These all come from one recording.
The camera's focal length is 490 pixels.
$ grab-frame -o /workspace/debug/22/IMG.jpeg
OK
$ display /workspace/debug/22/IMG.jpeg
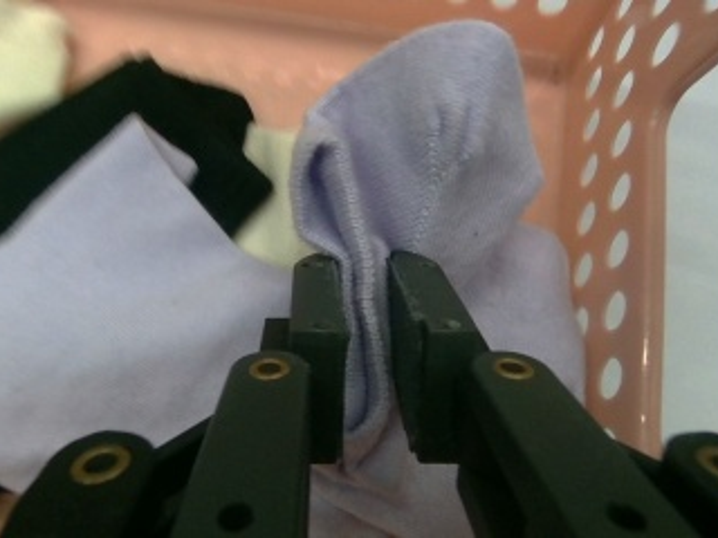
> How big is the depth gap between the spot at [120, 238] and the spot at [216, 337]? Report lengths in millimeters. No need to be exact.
24 mm
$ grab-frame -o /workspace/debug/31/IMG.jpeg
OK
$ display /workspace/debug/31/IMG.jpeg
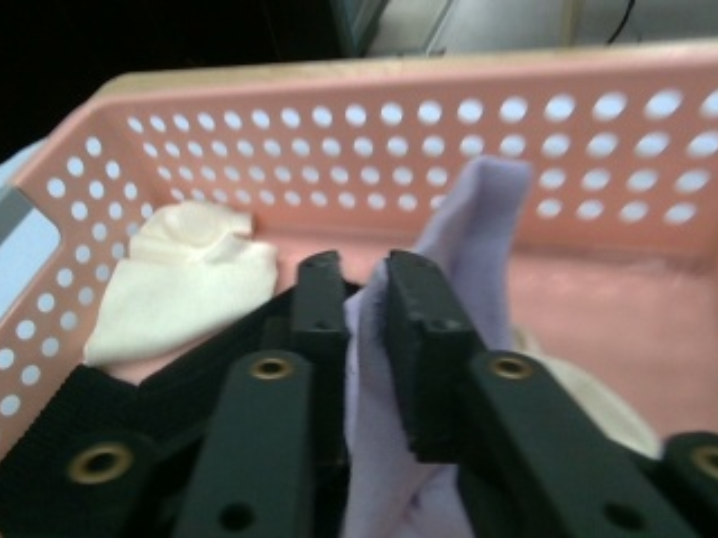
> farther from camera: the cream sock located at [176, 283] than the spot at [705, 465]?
yep
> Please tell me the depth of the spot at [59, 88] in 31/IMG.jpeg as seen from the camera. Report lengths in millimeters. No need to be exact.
1113 mm
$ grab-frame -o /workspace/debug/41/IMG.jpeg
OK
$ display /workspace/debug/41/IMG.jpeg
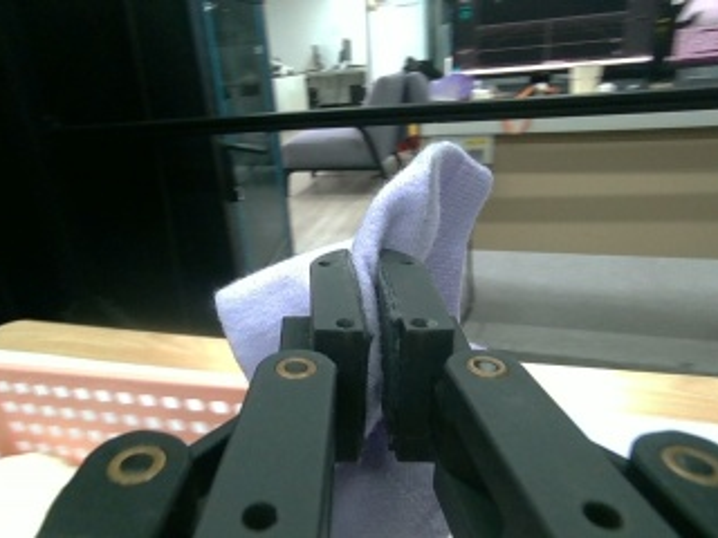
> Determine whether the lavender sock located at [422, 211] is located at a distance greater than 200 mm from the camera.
nope
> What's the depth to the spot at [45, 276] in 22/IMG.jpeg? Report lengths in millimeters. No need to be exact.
112 mm
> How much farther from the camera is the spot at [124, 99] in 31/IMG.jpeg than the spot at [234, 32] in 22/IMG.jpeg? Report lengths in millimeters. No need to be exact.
49 mm
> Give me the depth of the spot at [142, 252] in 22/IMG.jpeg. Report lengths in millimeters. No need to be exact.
117 mm
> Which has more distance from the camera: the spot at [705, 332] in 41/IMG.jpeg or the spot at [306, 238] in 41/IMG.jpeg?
the spot at [306, 238] in 41/IMG.jpeg
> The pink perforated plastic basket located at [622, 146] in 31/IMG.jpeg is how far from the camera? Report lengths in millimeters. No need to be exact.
175 mm
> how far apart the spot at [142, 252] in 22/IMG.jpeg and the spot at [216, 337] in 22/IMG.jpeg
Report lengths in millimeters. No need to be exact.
40 mm
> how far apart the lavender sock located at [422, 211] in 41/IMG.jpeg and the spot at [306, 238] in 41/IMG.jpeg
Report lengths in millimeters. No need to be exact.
2377 mm
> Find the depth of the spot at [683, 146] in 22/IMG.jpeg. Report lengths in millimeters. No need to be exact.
168 mm
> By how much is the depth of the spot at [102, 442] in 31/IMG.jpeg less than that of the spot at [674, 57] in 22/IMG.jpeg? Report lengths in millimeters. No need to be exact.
51 mm
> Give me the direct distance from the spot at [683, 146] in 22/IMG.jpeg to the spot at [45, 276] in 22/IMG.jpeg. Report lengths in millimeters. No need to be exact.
195 mm
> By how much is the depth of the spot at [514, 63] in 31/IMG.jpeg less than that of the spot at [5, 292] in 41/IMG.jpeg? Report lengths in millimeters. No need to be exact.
1096 mm
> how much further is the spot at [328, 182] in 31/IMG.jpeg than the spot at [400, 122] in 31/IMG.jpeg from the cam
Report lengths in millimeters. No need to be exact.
35 mm
